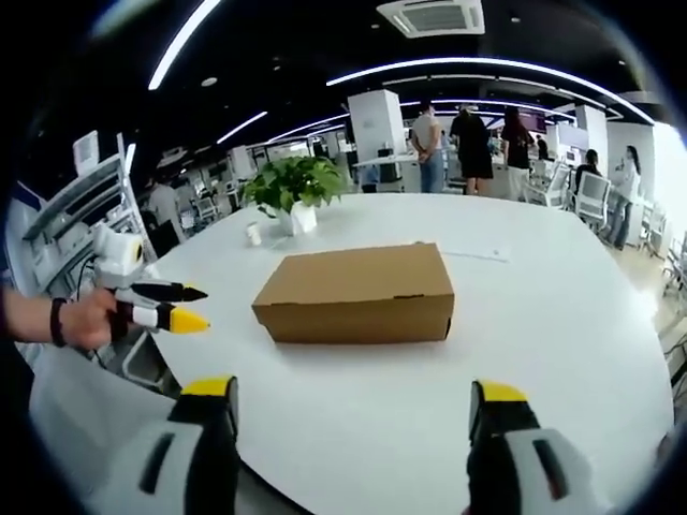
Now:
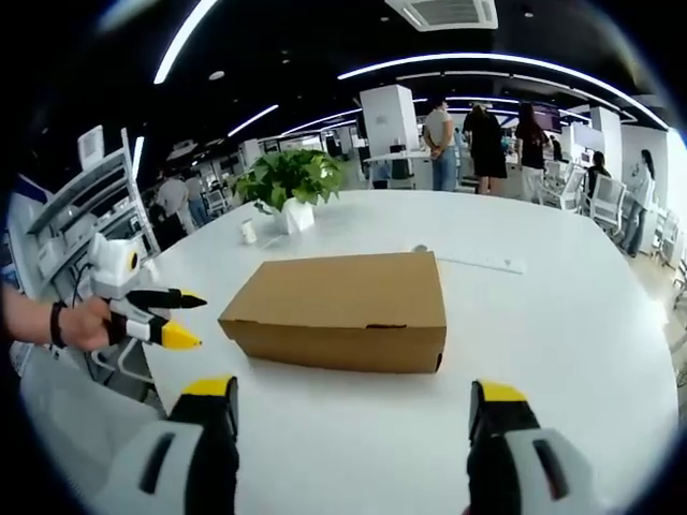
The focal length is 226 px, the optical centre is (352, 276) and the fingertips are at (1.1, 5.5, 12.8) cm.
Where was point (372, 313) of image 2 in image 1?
[390, 290]
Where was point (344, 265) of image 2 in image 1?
[361, 255]
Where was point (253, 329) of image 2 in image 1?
[284, 313]
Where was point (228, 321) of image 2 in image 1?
[262, 306]
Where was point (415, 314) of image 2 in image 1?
[427, 287]
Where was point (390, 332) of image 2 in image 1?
[407, 302]
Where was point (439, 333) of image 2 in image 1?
[448, 300]
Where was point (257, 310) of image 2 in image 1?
[289, 295]
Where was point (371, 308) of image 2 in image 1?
[388, 286]
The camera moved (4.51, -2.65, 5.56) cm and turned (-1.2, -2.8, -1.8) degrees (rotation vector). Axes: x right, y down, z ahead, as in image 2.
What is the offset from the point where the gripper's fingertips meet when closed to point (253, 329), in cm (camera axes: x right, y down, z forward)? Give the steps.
Same point in image 1: (284, 313)
Lens distortion: too large to triangulate
Depth by eye: about 27.2 cm
Right of the camera: about -13.0 cm
Down from the camera: about 7.1 cm
Offset = (right, down, depth) - fingertips = (-13.0, 7.1, 27.2) - (1.1, 5.5, 12.8) = (-14.1, 1.6, 14.4) cm
If I closed now, would that point be between the fingertips? no
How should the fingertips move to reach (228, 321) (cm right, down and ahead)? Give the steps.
Same point in image 1: (262, 306)
Lens distortion: too large to triangulate
Depth by eye: about 27.5 cm
Right of the camera: about -17.3 cm
Down from the camera: about 6.3 cm
Offset = (right, down, depth) - fingertips = (-17.3, 6.3, 27.5) - (1.1, 5.5, 12.8) = (-18.4, 0.8, 14.7) cm
If I closed now, would that point be between the fingertips? no
